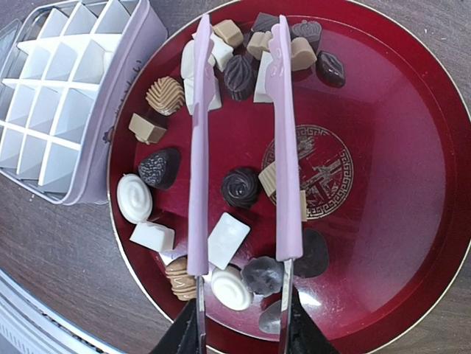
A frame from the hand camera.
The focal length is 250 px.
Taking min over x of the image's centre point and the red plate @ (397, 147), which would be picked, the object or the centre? the centre
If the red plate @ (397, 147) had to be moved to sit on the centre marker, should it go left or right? left
